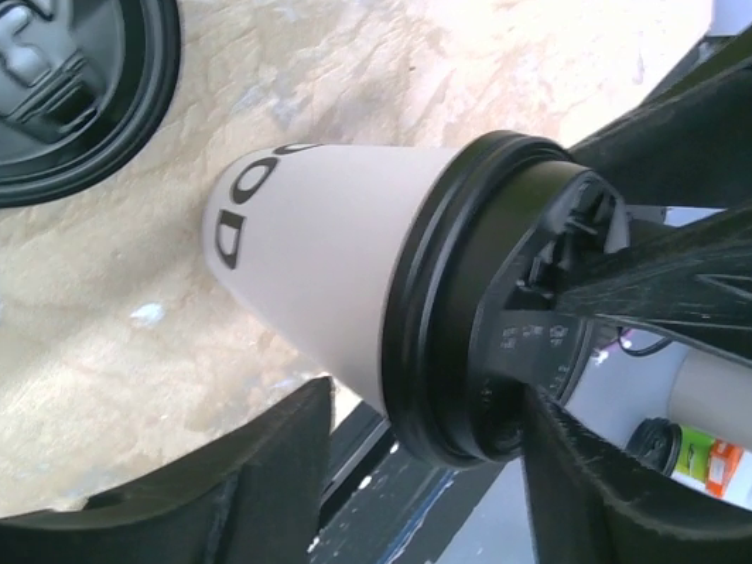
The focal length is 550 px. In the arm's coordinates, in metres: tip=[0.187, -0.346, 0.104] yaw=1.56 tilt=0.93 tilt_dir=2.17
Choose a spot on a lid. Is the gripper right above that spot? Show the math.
Lid: at (85, 27)
Where the gripper would land: (423, 392)
Offset right in the image ~ -0.036 m
Offset up in the image ~ 0.092 m
Image right, in the arm's axes = (cos(yaw), sin(yaw)) = (cos(1.56), sin(1.56)) = (0.011, 1.000)
Image up, in the arm's axes = (-sin(yaw), cos(yaw)) = (-1.000, 0.011)
Move = offset right * image right + offset up * image up = -0.036 * (0.011, 1.000) + 0.092 * (-1.000, 0.011) = (-0.092, -0.035) m
Goal = tip + move = (0.187, -0.346) + (-0.092, -0.035) = (0.095, -0.381) m
Distance to move = sqrt((-0.092)**2 + (-0.035)**2) = 0.098 m
Lined up (within 0.02 m)? 0.098 >= 0.02, so no
